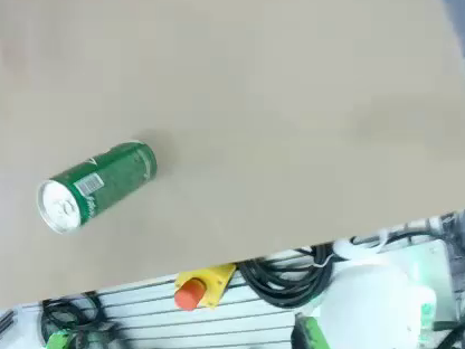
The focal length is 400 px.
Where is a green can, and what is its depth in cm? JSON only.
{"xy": [76, 195], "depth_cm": 33.3}
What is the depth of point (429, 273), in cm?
46.7
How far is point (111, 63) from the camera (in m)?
0.41
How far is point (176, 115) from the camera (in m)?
0.40
